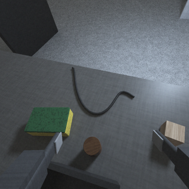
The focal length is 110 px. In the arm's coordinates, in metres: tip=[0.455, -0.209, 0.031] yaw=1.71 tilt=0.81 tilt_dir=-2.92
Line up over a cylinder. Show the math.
Cylinder: pixel (92, 146)
Spot straight below the gripper: (108, 151)
Gap right in the image ≈ -0.028 m
Gap up in the image ≈ 0.005 m
Image right, in the arm's axes = (cos(yaw), sin(yaw)) = (cos(1.71), sin(1.71)) = (-0.139, 0.990)
Image up, in the arm's axes = (-sin(yaw), cos(yaw)) = (-0.990, -0.139)
Move = gap right × image right + gap up × image up = -0.028 × (-0.139, 0.990) + 0.005 × (-0.990, -0.139) = (-0.001, -0.028) m
Goal = tip + move = (0.455, -0.209) + (-0.001, -0.028) = (0.454, -0.237) m
Length of the move = √((-0.001)² + (-0.028)²) = 0.028 m
Already lined up (within 0.02 m)? 0.028 ≥ 0.02, so no
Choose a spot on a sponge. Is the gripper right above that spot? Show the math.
Sponge: pixel (49, 121)
Spot straight below the gripper: (108, 151)
Gap right in the image ≈ -0.117 m
Gap up in the image ≈ 0.056 m
Image right, in the arm's axes = (cos(yaw), sin(yaw)) = (cos(1.71), sin(1.71)) = (-0.139, 0.990)
Image up, in the arm's axes = (-sin(yaw), cos(yaw)) = (-0.990, -0.139)
Move = gap right × image right + gap up × image up = -0.117 × (-0.139, 0.990) + 0.056 × (-0.990, -0.139) = (-0.039, -0.124) m
Goal = tip + move = (0.455, -0.209) + (-0.039, -0.124) = (0.416, -0.333) m
Length of the move = √((-0.039)² + (-0.124)²) = 0.130 m
Lined up (within 0.02 m)? 0.130 ≥ 0.02, so no
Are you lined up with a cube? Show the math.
Cube: pixel (173, 132)
Spot straight below the gripper: (108, 151)
Gap right in the image ≈ 0.117 m
Gap up in the image ≈ 0.023 m
Image right, in the arm's axes = (cos(yaw), sin(yaw)) = (cos(1.71), sin(1.71)) = (-0.139, 0.990)
Image up, in the arm's axes = (-sin(yaw), cos(yaw)) = (-0.990, -0.139)
Move = gap right × image right + gap up × image up = 0.117 × (-0.139, 0.990) + 0.023 × (-0.990, -0.139) = (-0.039, 0.113) m
Goal = tip + move = (0.455, -0.209) + (-0.039, 0.113) = (0.416, -0.096) m
Length of the move = √((-0.039)² + 0.113²) = 0.120 m
Lined up (within 0.02 m)? 0.120 ≥ 0.02, so no
